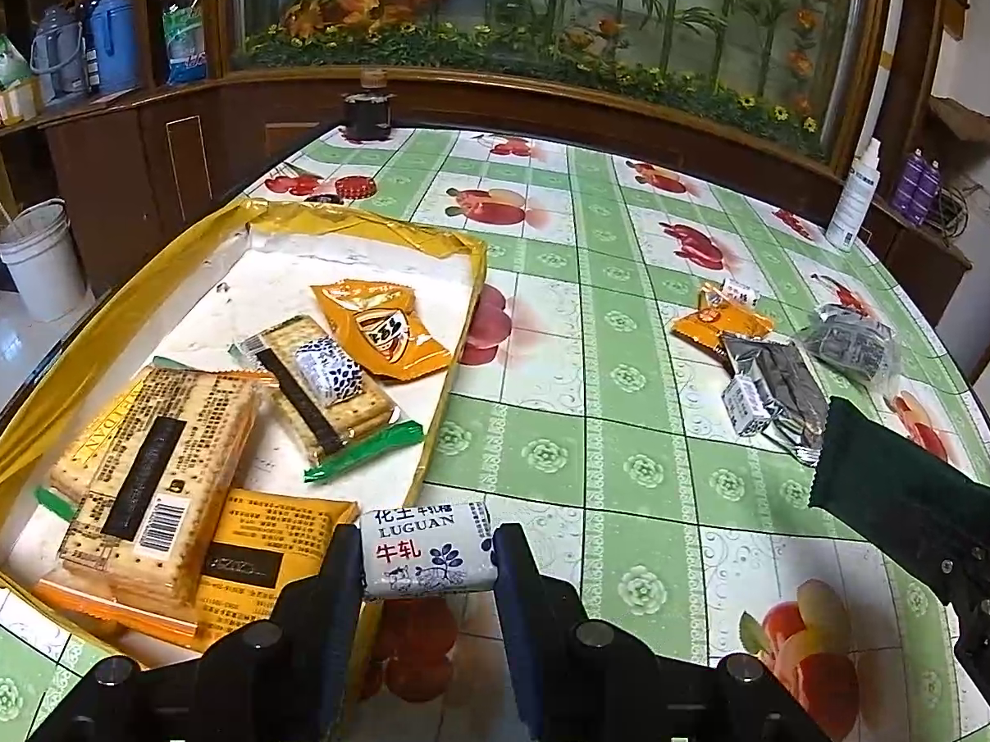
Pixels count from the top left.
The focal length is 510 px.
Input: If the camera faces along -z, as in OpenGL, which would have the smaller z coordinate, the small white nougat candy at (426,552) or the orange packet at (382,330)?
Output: The orange packet
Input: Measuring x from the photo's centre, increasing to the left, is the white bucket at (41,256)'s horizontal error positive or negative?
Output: Positive
